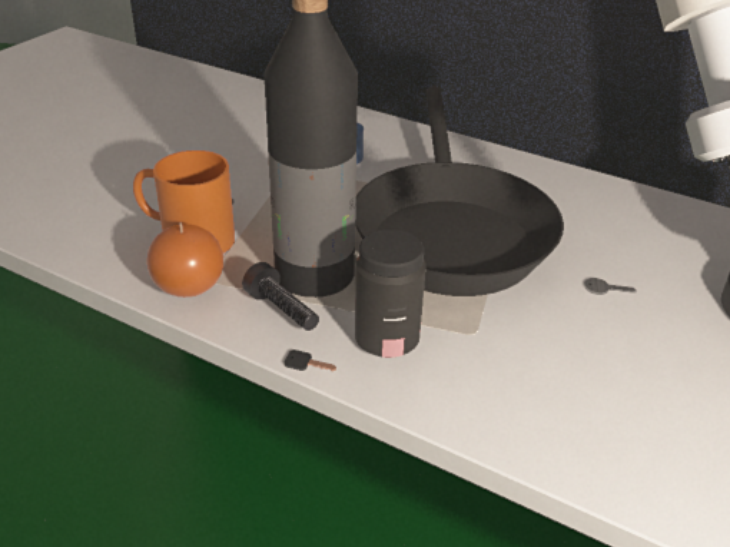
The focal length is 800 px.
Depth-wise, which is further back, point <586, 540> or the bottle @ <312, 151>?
Point <586, 540>.

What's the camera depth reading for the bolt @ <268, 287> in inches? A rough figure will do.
32 inches.

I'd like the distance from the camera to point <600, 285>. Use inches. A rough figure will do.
35 inches.

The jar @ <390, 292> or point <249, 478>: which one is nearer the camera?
The jar @ <390, 292>.

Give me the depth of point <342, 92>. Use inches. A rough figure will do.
29 inches.

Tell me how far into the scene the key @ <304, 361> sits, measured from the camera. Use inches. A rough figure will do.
30 inches.

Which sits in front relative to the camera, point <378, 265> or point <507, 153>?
Point <378, 265>.

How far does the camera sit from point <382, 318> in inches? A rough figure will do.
29 inches.

